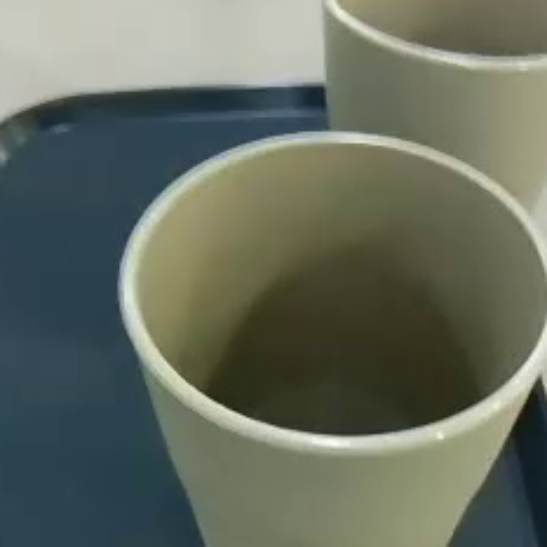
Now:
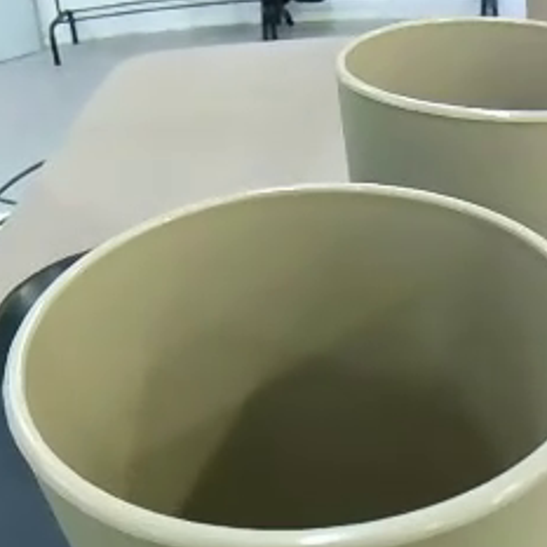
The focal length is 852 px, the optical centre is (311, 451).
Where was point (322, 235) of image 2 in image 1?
[330, 174]
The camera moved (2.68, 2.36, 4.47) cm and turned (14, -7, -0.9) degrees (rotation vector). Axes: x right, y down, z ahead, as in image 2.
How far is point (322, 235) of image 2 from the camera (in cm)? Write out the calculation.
Match in image 1: (330, 174)
Lens distortion: too large to triangulate
Depth by eye ≈ 15.3 cm
